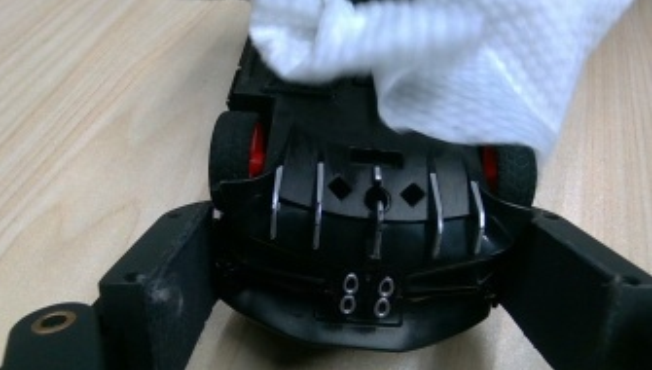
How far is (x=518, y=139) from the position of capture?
8.2cm

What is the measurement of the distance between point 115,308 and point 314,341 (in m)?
0.037

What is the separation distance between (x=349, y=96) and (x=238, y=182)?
0.097 ft

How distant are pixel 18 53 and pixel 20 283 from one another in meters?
0.097

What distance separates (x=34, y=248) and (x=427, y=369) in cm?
11.5

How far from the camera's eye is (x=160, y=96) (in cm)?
15.2

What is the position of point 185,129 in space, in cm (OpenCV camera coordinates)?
(-4.8, -1.9, 14.4)

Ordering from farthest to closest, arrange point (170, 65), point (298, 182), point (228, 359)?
1. point (170, 65)
2. point (228, 359)
3. point (298, 182)

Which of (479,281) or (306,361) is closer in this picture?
(479,281)

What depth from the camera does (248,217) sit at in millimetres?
79

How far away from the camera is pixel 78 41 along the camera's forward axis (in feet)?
0.544

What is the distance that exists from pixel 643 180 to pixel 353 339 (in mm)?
118

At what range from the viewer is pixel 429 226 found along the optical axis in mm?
76

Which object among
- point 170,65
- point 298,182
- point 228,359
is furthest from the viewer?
point 170,65

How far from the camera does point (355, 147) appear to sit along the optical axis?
8.0 centimetres

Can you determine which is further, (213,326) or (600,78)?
(600,78)

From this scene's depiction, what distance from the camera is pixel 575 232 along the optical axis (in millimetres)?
77

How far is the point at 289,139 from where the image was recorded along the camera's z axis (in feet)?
0.266

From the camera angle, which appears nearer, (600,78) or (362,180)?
(362,180)

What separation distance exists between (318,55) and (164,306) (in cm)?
6.0

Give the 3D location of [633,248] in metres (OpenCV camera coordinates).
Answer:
(0.091, 0.019, 0.125)

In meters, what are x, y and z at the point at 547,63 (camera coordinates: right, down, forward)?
(0.049, -0.027, 0.095)

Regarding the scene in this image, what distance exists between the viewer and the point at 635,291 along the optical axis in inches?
2.46
